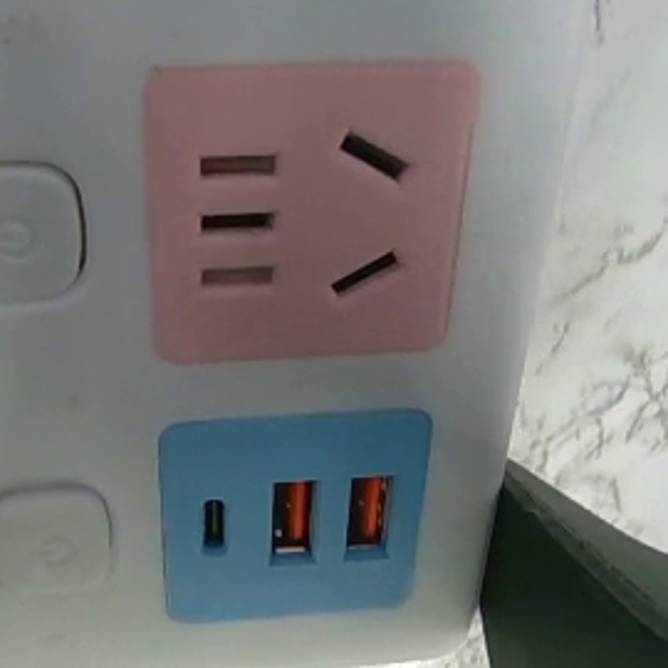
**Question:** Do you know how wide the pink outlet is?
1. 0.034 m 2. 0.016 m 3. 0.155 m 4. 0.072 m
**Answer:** 1

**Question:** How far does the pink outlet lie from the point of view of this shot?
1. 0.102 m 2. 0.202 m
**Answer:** 1

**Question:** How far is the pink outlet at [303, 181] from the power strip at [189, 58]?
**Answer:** 0.017 m

